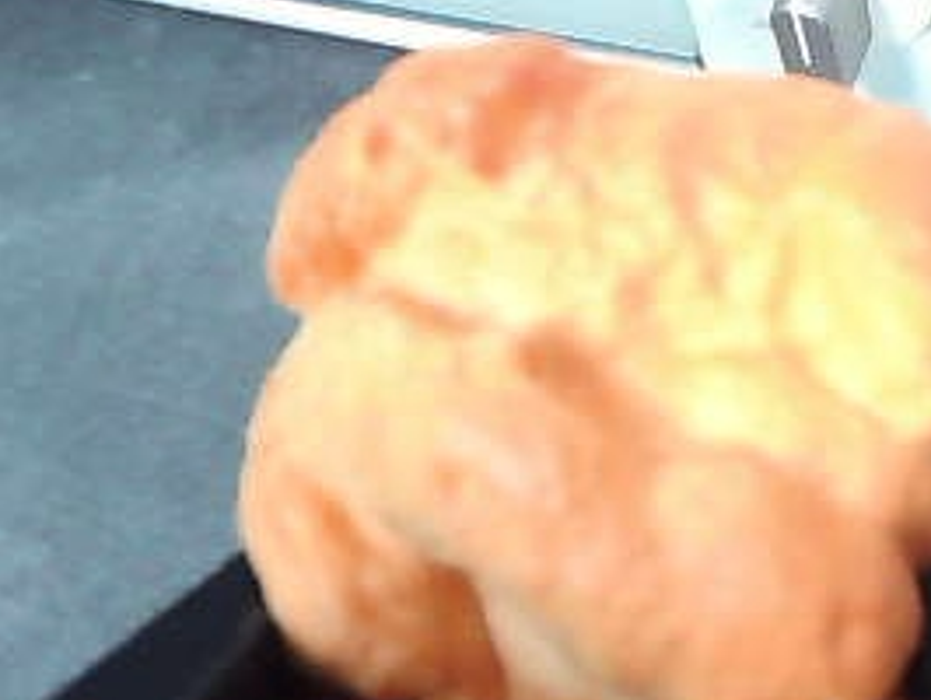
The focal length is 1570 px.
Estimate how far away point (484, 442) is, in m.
0.088
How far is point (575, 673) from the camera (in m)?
0.088
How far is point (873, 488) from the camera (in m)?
0.091
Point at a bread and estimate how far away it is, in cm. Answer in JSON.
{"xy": [628, 411], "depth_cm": 9.2}
